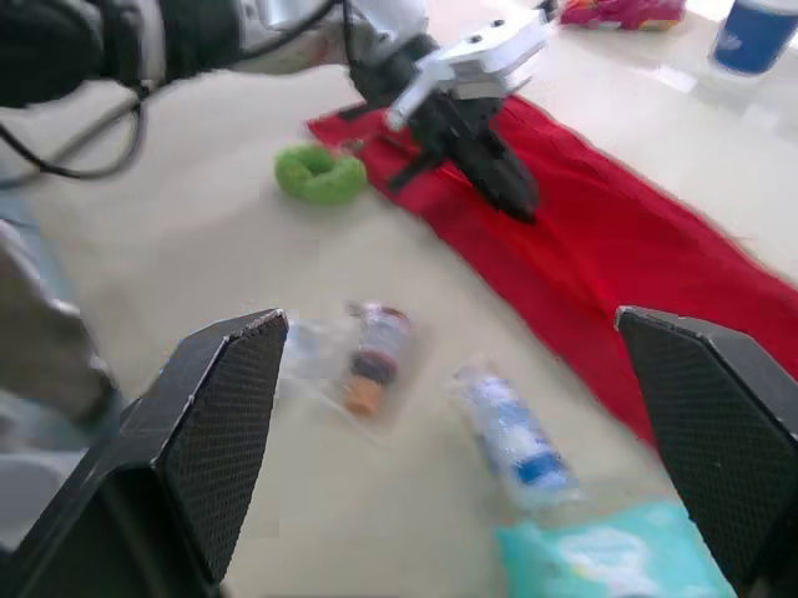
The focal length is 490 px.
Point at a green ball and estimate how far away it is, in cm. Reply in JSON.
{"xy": [314, 175], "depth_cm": 40.1}
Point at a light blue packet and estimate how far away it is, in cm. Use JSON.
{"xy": [646, 551], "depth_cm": 22.0}
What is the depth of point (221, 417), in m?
0.07
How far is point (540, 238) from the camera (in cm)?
35.2
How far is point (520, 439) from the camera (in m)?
0.25
